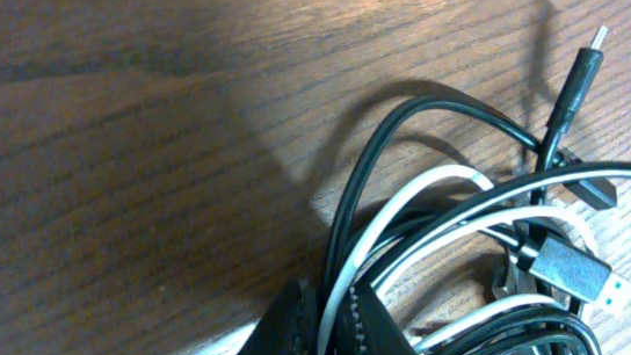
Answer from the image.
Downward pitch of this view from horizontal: 67 deg
